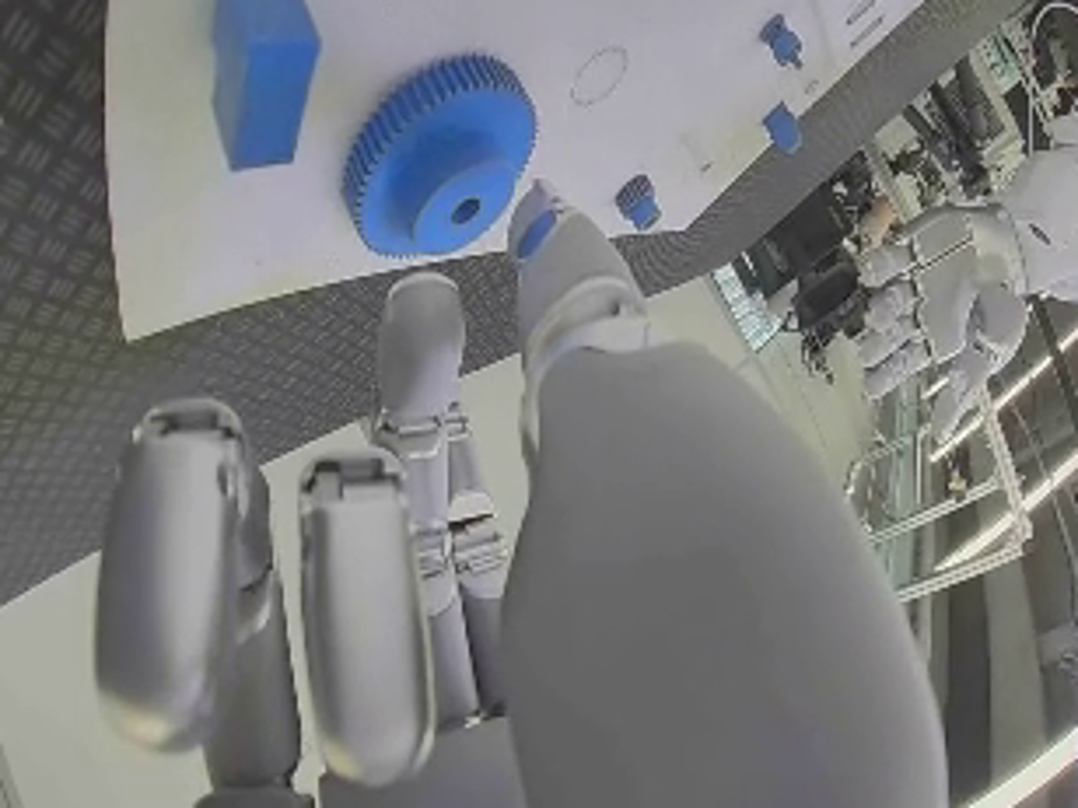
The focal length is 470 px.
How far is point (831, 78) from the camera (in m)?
0.255
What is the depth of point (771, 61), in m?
0.202
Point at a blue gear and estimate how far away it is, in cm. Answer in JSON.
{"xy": [453, 145], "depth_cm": 10.9}
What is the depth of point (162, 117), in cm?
6.5
